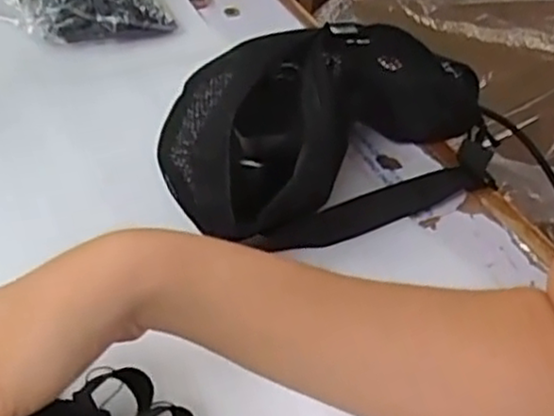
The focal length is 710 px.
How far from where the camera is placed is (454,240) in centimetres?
46.9

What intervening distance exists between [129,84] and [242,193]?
0.176 meters

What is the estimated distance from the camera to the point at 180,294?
274 millimetres

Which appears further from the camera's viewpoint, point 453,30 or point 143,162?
point 453,30

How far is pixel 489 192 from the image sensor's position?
50.4 cm

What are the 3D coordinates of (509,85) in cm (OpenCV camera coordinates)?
(39.7, -21.0, 117.8)

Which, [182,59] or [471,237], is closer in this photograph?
[471,237]

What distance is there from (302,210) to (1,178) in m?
0.241

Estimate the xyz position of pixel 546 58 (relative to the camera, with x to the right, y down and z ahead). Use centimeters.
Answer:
(45.7, -25.3, 116.3)

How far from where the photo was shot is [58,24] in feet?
2.038

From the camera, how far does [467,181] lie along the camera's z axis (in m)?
0.504

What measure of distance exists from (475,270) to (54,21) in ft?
1.345

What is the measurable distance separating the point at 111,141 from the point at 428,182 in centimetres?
24.7

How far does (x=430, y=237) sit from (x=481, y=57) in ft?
2.467

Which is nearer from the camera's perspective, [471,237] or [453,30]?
[471,237]

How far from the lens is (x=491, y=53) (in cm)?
113.7

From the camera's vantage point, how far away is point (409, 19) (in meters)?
1.096

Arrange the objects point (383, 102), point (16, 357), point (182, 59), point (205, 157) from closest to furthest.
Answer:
point (16, 357)
point (205, 157)
point (383, 102)
point (182, 59)

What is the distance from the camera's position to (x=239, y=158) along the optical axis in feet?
1.460

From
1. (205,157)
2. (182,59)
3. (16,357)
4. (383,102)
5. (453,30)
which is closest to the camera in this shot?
(16,357)

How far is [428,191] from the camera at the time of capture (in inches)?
19.19

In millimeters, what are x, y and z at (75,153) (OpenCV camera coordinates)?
(-152, -42, 553)

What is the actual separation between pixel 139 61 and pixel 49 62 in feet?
0.237
